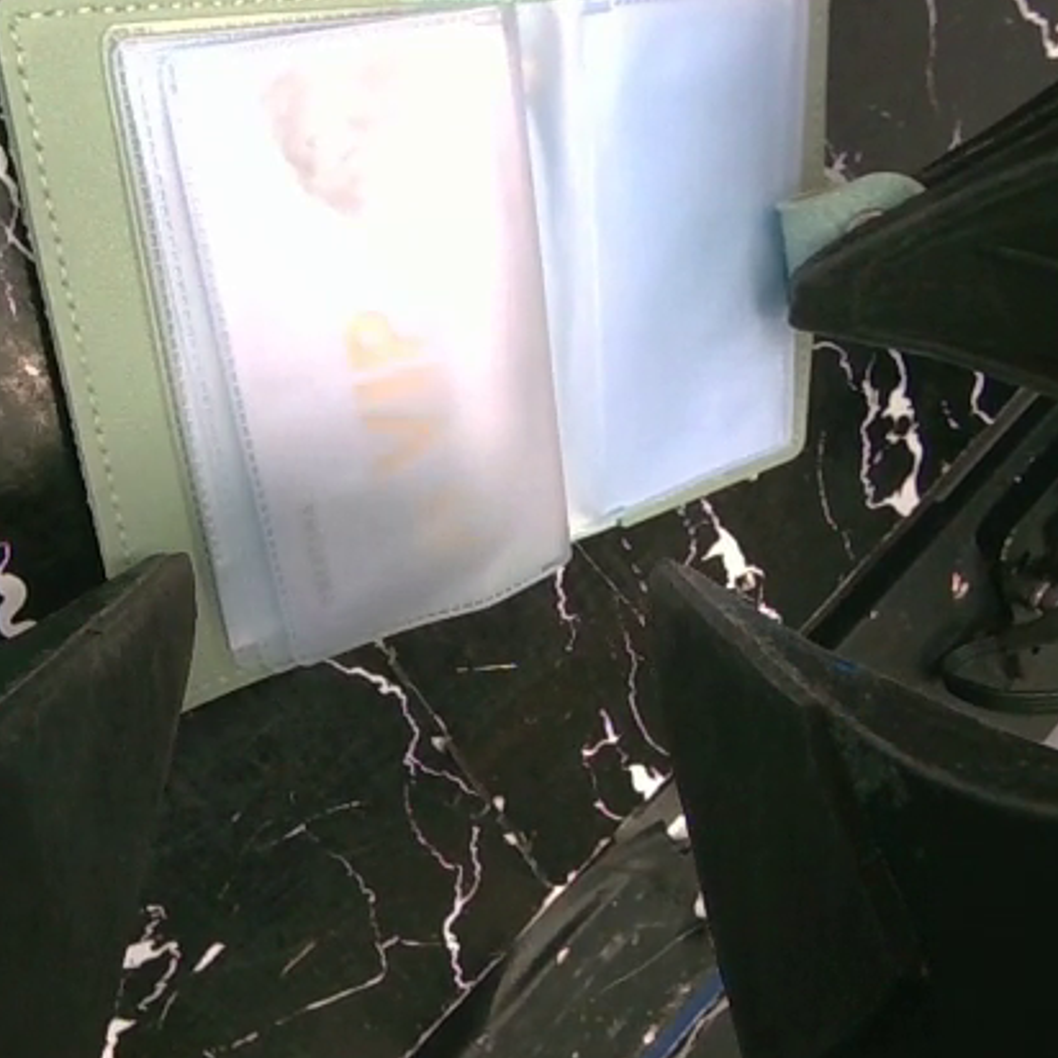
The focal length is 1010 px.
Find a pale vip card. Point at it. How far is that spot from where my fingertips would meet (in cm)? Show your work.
Where the fingertips would meet: at (417, 585), depth: about 14.9 cm
Pale vip card: at (355, 170), depth: about 14.7 cm
Ahead = object depth - fingertip depth = 14.7 - 14.9 = -0.2 cm
Right of the fingertips: about -0.9 cm
Down from the fingertips: about -6.1 cm
Straight-line distance = sqrt(ahead^2 + right^2 + down^2) = sqrt((-0.2)^2 + (-0.9)^2 + (-6.1)^2) = 6.2 cm
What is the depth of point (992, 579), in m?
0.308
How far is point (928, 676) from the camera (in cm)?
30.6
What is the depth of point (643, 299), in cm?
18.5
